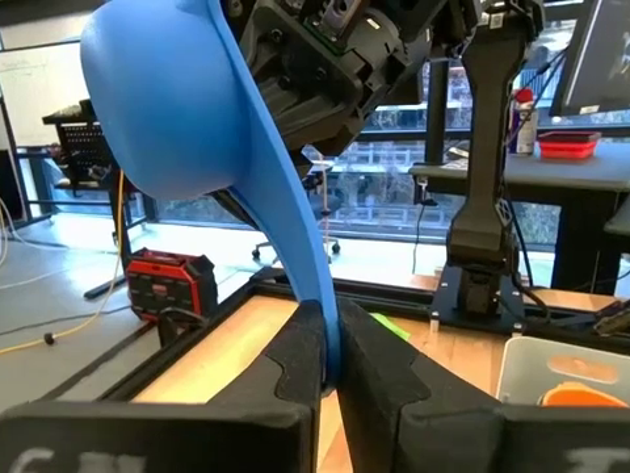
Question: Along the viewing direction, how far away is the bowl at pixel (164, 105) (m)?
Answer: 0.11

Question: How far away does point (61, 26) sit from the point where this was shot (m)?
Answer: 3.53

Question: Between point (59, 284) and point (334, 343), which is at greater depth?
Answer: point (59, 284)

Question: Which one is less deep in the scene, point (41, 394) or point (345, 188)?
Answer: point (41, 394)

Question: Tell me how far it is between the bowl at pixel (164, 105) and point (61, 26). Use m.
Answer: 4.42

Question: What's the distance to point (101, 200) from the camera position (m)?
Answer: 3.92

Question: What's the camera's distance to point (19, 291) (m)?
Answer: 2.78

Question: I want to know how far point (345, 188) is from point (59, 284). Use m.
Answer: 2.23

